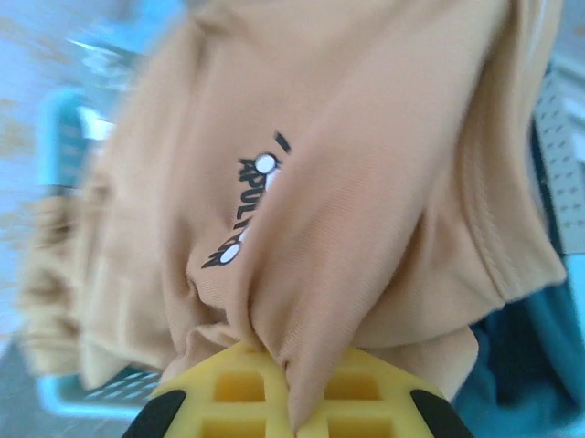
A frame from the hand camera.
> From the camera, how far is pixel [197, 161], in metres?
Seen from the camera, pixel [197, 161] lies at a depth of 0.116 m.
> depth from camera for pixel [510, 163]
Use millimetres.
Along the camera's viewing axis, pixel [510, 163] is 93 mm out.
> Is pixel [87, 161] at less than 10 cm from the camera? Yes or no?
No.
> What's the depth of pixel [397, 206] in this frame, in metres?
The distance between the lens and pixel [397, 206] is 0.072 m.
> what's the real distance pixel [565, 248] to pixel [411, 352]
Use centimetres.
Straight-line distance, pixel [565, 248] to pixel [411, 352]: 8.5 cm.
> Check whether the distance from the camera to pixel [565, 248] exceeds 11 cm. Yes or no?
Yes.
